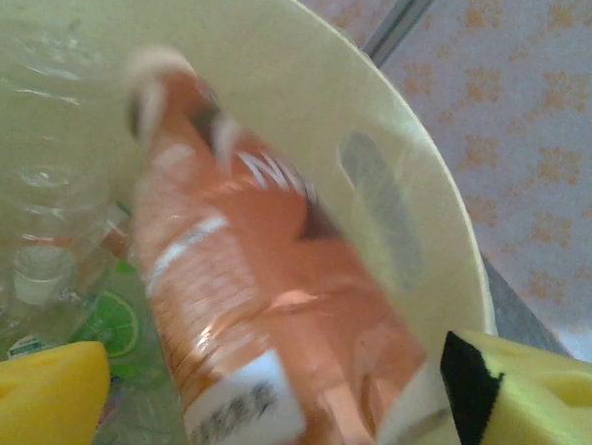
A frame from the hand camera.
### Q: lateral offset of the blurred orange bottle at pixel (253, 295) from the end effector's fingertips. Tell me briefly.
Maybe 5mm to the left.

